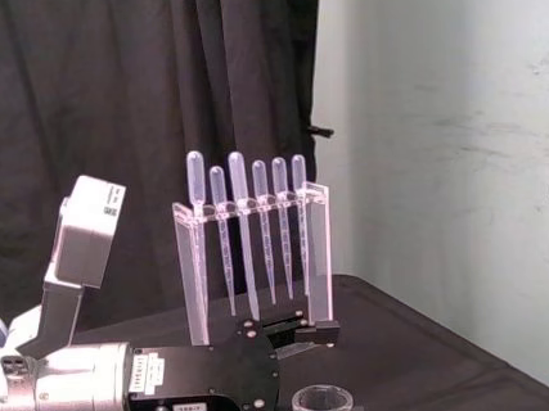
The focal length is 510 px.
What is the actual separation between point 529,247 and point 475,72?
31.4cm

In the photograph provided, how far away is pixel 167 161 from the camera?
113.5cm

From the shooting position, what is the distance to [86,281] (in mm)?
255

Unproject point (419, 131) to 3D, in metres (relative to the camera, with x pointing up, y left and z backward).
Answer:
(0.151, -0.299, -1.051)

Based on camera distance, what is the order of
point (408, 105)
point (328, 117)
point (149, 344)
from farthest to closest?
point (328, 117), point (408, 105), point (149, 344)

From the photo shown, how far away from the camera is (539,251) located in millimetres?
808

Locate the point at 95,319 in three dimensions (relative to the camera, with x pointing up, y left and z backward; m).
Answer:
(-0.276, 0.431, -1.212)

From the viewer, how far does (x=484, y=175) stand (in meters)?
0.899

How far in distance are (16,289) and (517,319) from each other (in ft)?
3.477

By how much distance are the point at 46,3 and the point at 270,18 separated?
510 mm

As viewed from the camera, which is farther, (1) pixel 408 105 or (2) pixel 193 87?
(1) pixel 408 105

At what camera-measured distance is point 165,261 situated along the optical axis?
1213mm

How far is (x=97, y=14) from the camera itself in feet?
3.610

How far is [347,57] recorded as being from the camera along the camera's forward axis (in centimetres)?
126.7

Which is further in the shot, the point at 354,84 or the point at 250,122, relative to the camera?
the point at 354,84

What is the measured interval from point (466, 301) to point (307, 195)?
0.589m

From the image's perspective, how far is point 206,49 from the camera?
0.971m

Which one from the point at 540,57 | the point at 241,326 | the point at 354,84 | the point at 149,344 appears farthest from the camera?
the point at 354,84

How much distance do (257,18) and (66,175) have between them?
573 millimetres

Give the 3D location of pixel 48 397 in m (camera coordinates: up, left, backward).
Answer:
(-0.118, 0.139, -0.303)

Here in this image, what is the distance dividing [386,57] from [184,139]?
0.468 metres

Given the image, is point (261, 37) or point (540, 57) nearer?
point (540, 57)

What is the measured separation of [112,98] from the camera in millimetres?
1136
